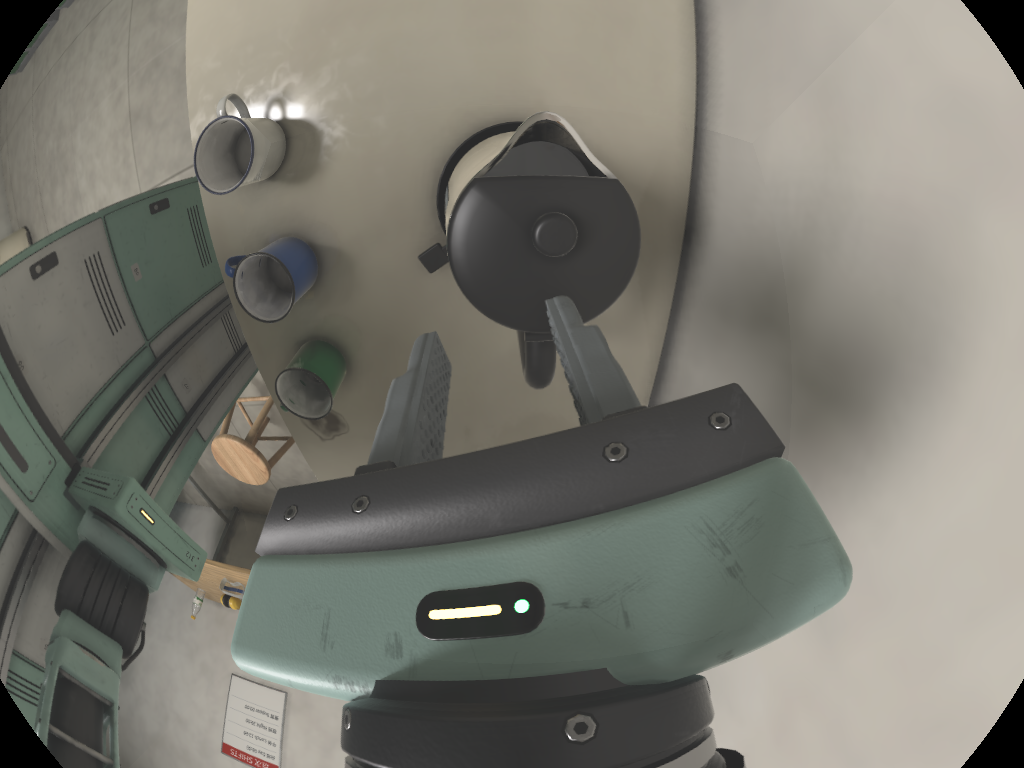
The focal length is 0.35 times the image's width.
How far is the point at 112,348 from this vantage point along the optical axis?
32.7 centimetres

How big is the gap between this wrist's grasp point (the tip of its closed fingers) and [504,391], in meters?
0.388

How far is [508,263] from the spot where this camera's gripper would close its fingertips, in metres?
0.066

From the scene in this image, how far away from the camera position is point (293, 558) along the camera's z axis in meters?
0.056

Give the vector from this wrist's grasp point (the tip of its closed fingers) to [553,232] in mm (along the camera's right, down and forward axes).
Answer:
(28, -55, 17)

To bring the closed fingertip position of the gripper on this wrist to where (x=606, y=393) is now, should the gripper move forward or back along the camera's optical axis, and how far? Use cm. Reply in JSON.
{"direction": "back", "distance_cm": 6.2}

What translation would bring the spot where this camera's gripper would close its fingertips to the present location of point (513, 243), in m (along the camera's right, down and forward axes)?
(0.008, -0.057, 0.037)

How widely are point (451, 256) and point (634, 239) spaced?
11.0 cm

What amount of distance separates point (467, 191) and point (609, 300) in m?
0.110

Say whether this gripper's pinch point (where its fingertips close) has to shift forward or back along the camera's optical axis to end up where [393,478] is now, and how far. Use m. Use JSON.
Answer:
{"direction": "back", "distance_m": 0.083}

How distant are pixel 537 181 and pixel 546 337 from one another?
0.101 meters

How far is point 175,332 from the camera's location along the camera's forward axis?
19.48 inches

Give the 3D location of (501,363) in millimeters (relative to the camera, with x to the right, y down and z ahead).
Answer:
(-15, -29, 507)

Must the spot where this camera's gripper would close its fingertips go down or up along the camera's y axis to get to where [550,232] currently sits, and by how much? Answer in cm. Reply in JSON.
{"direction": "up", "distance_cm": 5.5}

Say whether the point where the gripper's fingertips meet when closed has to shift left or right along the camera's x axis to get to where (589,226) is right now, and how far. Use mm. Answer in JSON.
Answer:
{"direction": "right", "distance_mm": 50}

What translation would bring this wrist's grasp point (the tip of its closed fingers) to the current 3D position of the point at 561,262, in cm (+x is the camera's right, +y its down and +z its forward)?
(3.5, -4.9, 4.5)

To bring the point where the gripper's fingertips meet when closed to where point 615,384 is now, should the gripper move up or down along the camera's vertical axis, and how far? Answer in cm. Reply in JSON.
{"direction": "down", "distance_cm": 2.1}

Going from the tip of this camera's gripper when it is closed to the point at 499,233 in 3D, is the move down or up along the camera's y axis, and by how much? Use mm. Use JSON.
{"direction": "up", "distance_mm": 62}

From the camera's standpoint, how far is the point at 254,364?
2.600 feet

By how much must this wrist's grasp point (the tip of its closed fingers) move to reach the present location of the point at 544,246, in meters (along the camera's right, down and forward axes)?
(0.023, -0.049, 0.021)
